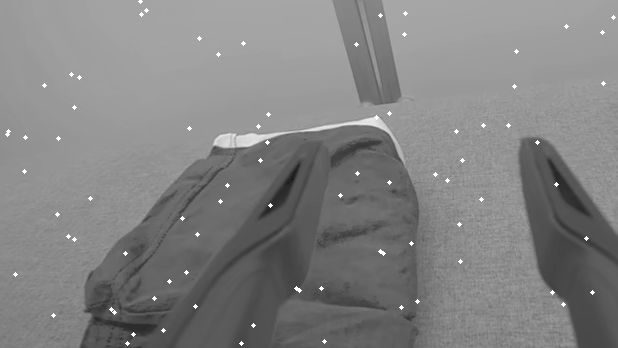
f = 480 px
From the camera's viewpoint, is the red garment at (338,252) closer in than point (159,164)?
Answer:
yes
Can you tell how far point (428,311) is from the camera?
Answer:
26.1 centimetres
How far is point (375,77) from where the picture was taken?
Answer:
81.4 centimetres
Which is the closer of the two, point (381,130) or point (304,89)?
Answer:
point (381,130)
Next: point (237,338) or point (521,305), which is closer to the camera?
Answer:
point (237,338)
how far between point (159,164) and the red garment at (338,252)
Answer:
31.3 centimetres
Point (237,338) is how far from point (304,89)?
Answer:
81.1 centimetres
